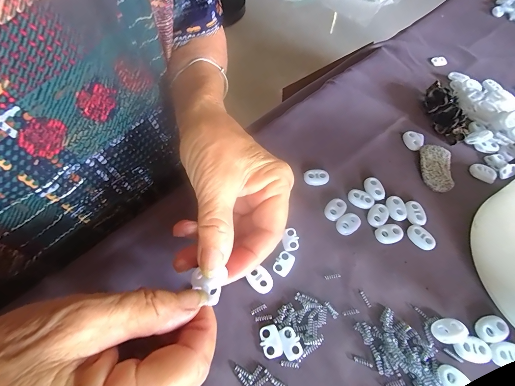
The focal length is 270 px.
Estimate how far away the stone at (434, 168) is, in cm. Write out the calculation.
Edges: (433, 144), (439, 192)
Physical span ≈ 4.5 cm
Span in pixels = sqrt((439 - 433)^2 + (192 - 144)^2) = 48 px
Distance from the camera = focal length * physical span / span in pixels = 270 * 4.5 / 48 = 25.3 cm
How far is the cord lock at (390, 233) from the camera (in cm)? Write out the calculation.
Edges: (374, 233), (403, 233)
Physical span ≈ 2.4 cm
Span in pixels = 403 - 374 = 29 px
Distance from the camera = focal length * physical span / span in pixels = 270 * 2.4 / 29 = 22.3 cm
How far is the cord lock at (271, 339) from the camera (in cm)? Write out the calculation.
Edges: (265, 326), (275, 358)
Physical span ≈ 2.2 cm
Span in pixels = sqrt((275 - 265)^2 + (358 - 326)^2) = 34 px
Distance from the camera = focal length * physical span / span in pixels = 270 * 2.2 / 34 = 17.5 cm
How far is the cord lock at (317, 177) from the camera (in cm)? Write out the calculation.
Edges: (303, 177), (329, 177)
Physical span ≈ 2.4 cm
Span in pixels = 329 - 303 = 26 px
Distance from the camera = focal length * physical span / span in pixels = 270 * 2.4 / 26 = 24.9 cm
